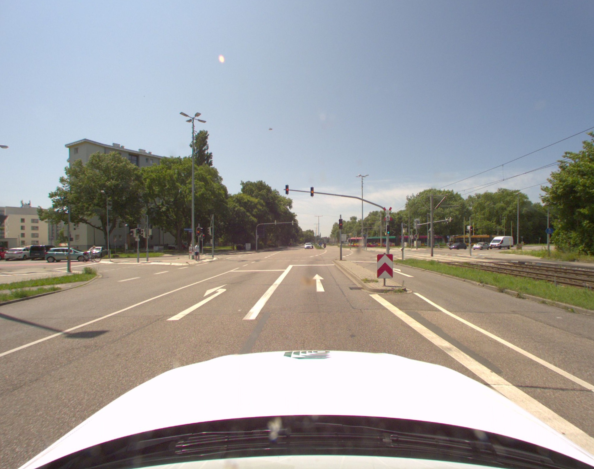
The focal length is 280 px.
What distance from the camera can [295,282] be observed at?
1086cm

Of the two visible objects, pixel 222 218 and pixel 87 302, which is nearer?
pixel 87 302

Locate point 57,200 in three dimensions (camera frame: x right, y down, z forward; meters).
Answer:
(-38.06, -5.34, 45.77)

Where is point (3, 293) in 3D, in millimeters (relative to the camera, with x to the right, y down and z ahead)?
(-9363, 1873, 9122)

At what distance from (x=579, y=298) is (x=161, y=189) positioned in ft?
164

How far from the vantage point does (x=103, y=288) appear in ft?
34.8

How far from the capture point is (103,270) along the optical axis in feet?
63.9

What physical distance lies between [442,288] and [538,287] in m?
2.88

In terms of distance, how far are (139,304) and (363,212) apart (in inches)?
1961

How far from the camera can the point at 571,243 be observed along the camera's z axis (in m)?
25.5

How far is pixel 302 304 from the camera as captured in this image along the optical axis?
687 centimetres

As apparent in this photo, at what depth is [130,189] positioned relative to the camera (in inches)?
2114

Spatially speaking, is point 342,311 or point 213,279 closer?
point 342,311

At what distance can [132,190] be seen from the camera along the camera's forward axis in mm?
48829

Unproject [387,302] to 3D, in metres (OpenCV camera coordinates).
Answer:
(2.27, 1.69, 7.01)

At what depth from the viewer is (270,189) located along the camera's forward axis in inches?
2693

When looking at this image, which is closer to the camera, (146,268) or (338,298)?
(338,298)

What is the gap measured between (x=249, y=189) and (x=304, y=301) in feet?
193

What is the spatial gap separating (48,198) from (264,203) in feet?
120

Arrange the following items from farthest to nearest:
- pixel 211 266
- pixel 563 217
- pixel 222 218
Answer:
1. pixel 222 218
2. pixel 563 217
3. pixel 211 266

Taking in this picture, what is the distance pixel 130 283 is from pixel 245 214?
43.6m

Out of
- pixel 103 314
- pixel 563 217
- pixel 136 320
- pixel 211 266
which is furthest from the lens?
pixel 563 217

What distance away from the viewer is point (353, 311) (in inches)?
243
